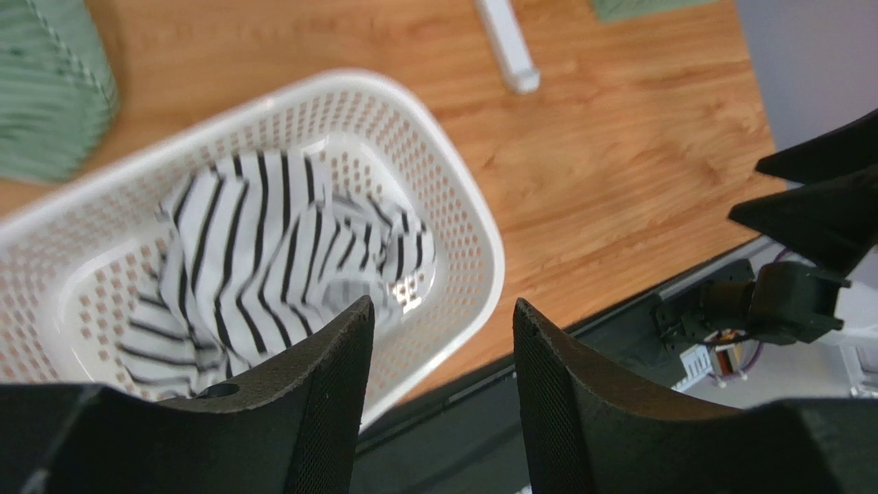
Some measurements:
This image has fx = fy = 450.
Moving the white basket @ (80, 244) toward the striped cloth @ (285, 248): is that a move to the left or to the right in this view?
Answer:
Right.
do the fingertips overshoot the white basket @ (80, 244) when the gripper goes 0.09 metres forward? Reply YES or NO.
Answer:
NO.
